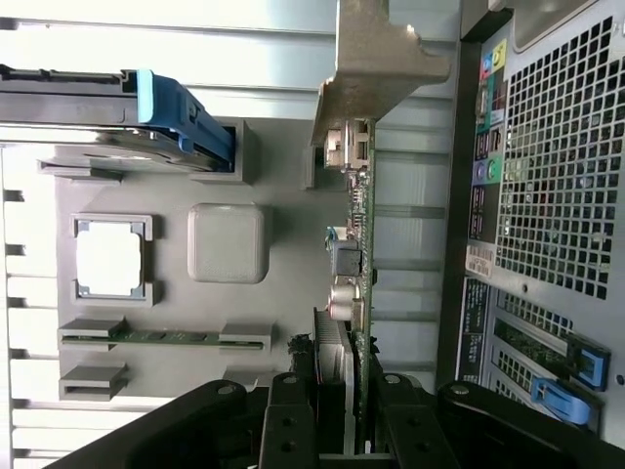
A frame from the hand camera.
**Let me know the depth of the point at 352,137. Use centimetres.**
11.6 centimetres from the camera.

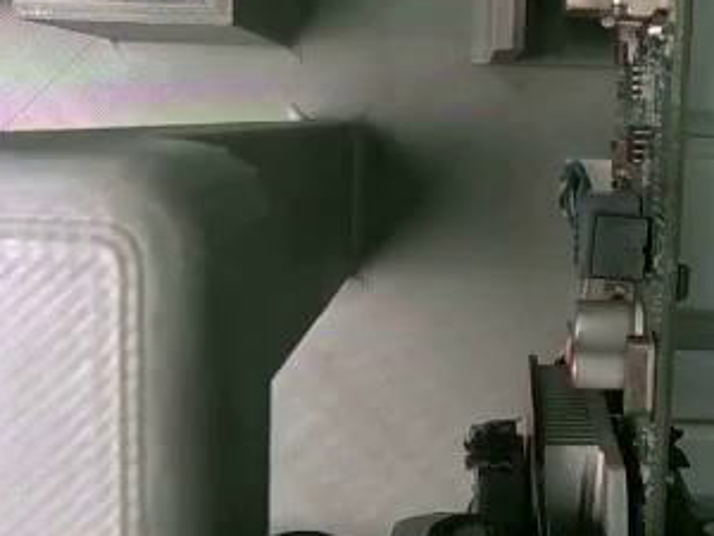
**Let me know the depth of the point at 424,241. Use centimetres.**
18.4 centimetres from the camera.

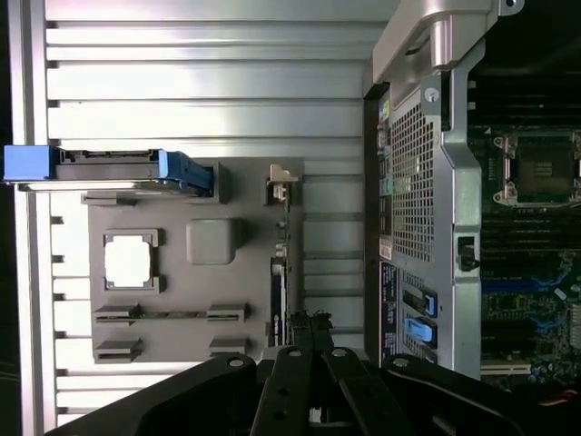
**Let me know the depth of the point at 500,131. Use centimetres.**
35.2 centimetres from the camera.

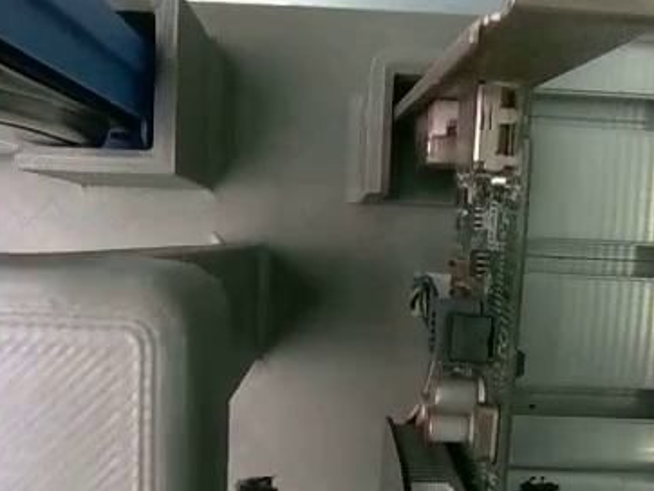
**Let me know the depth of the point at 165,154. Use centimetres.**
14.8 centimetres from the camera.

